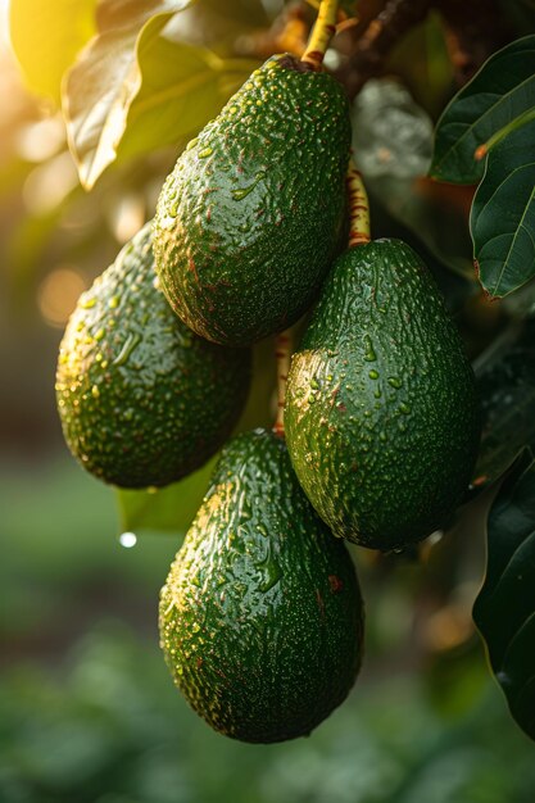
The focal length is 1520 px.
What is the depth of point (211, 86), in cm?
60.8
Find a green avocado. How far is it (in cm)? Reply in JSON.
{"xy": [382, 402], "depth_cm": 48.8}
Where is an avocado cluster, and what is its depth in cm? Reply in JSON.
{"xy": [339, 403], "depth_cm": 49.1}
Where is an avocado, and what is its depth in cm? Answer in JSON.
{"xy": [262, 602], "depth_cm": 51.0}
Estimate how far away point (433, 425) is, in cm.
49.1
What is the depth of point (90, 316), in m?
0.567
